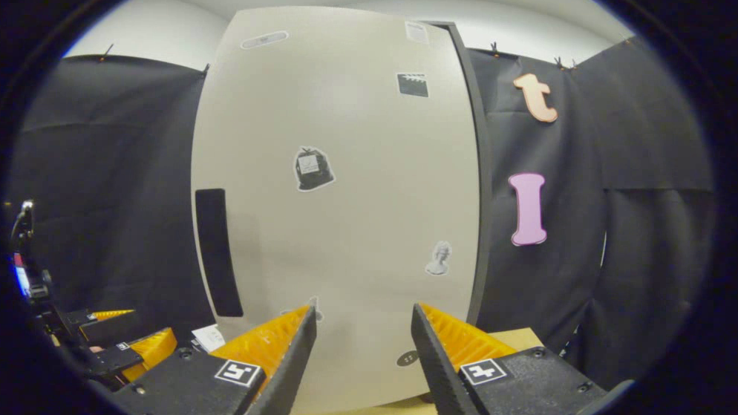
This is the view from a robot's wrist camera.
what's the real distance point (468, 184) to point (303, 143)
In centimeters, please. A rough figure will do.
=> 22
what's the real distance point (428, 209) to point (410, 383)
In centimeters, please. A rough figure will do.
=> 35
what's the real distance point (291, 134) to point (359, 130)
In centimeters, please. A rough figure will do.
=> 8
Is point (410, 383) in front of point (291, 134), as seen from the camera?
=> no
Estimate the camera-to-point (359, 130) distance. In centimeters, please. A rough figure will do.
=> 27
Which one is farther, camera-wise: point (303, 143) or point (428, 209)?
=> point (428, 209)
